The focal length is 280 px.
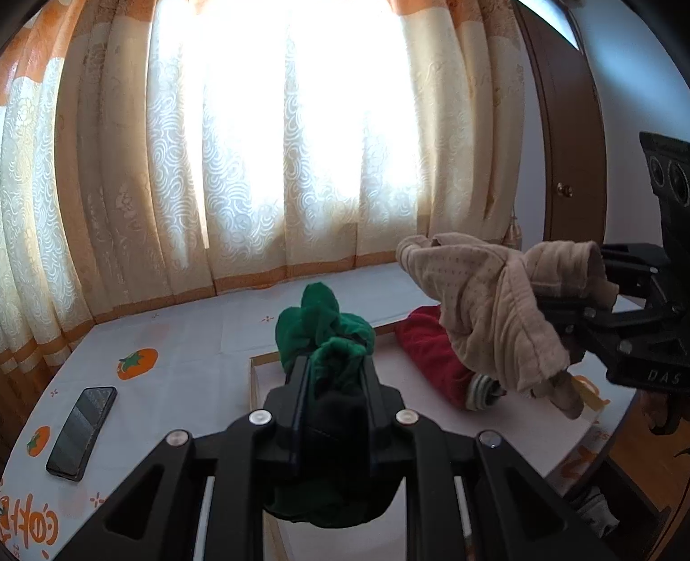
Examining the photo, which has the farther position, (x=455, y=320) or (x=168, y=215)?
(x=168, y=215)

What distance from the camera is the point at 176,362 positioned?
32.2 cm

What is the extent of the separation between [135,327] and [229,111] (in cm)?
45.1

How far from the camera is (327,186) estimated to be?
53.3 cm

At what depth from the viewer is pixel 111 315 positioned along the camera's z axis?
0.450 m

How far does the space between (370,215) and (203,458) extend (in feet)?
1.869

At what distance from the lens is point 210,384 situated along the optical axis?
0.935 ft

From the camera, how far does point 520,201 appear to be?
30.32 inches

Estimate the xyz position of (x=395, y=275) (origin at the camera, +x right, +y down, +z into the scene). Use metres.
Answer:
(0.108, -0.010, 0.576)

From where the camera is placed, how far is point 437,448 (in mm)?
60

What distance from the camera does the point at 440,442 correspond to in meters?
0.063

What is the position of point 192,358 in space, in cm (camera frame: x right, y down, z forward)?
(-21.5, 10.8, 33.3)

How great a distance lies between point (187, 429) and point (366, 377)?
0.771 feet

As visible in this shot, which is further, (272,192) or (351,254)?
(351,254)

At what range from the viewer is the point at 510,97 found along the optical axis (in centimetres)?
54.6

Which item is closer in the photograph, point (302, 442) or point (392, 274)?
point (302, 442)

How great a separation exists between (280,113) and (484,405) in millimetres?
548

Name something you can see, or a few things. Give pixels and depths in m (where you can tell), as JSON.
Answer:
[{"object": "desk", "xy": [185, 344], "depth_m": 0.368}, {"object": "phone", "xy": [82, 434]}, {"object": "pale mat", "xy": [271, 371], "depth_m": 0.296}]
